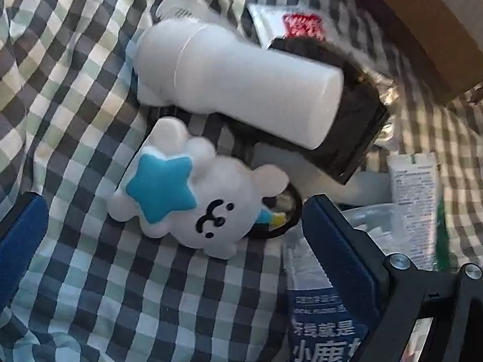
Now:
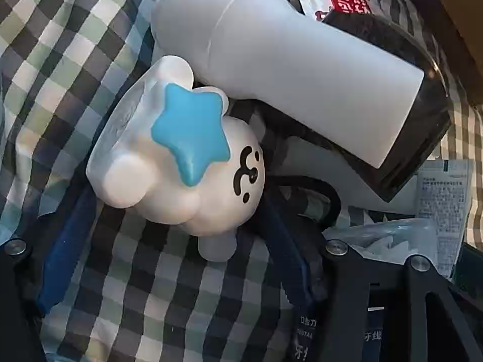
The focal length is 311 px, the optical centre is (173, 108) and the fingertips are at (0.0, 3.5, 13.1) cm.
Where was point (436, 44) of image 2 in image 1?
[398, 53]
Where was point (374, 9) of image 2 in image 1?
[329, 30]
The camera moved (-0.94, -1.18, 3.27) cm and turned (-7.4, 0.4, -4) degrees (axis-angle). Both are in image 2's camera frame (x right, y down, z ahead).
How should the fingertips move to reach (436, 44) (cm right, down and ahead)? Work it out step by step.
In image 1: (398, 53)
Lens distortion: too large to triangulate
Depth by eye ~ 17.1 cm
Right of the camera ~ 20.3 cm
Down from the camera ~ -4.9 cm
From the fingertips = (right, down, depth) - fingertips = (20.3, -4.9, 17.1) - (0.0, 3.5, 13.1) = (20.3, -8.4, 4.0) cm
Between the fingers? no
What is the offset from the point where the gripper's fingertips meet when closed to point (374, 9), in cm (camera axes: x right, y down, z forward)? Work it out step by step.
In image 1: (329, 30)
Lens distortion: too large to triangulate
Depth by eye ~ 14.8 cm
Right of the camera ~ 11.8 cm
Down from the camera ~ -5.8 cm
From the fingertips = (right, down, depth) - fingertips = (11.8, -5.8, 14.8) - (0.0, 3.5, 13.1) = (11.8, -9.3, 1.7) cm
Between the fingers? no
